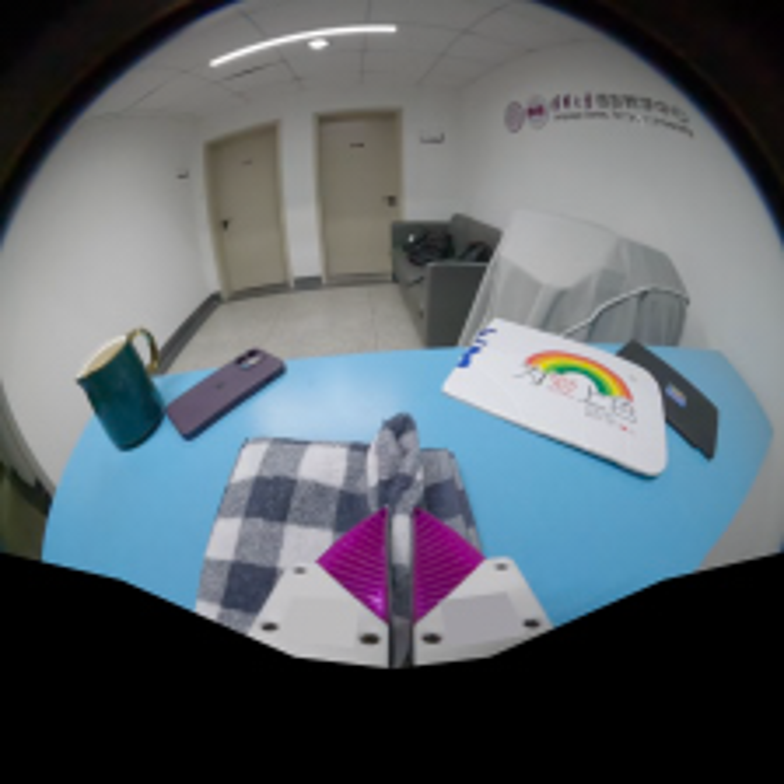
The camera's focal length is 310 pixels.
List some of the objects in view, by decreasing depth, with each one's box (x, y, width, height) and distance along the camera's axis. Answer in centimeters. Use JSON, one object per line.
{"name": "beige door", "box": [318, 112, 81, 164], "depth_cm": 261.9}
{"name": "beige door", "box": [210, 126, 77, 168], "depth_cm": 247.7}
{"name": "black bag", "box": [402, 231, 53, 35], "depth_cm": 238.5}
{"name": "black bag", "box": [458, 242, 36, 20], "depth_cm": 196.3}
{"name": "gray sofa", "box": [392, 214, 108, 132], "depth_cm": 163.7}
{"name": "purple smartphone", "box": [168, 350, 116, 88], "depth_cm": 36.8}
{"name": "white rainbow drawing board", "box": [444, 318, 224, 158], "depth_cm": 31.2}

